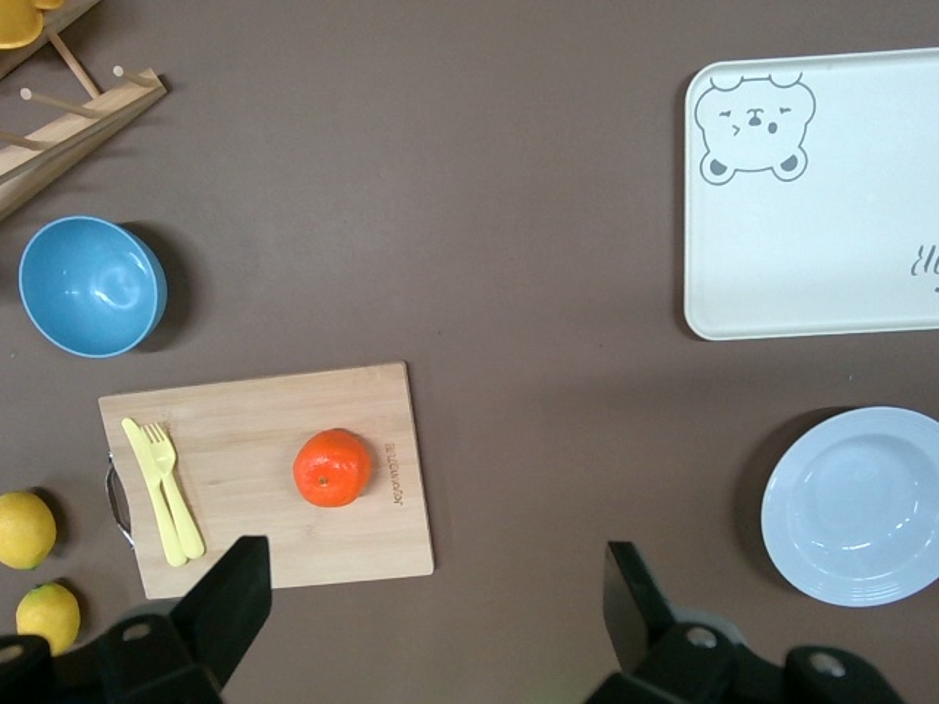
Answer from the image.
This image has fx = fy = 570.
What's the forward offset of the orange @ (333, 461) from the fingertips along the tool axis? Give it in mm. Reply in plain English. About 379 millimeters.
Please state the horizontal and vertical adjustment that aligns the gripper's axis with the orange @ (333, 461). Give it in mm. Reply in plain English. Move the gripper 126 millimeters left and 71 millimeters down.
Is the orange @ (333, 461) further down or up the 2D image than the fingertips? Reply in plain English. The orange @ (333, 461) is further up in the 2D image.
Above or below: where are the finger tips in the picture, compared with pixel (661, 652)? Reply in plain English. In the picture, the finger tips are above pixel (661, 652).
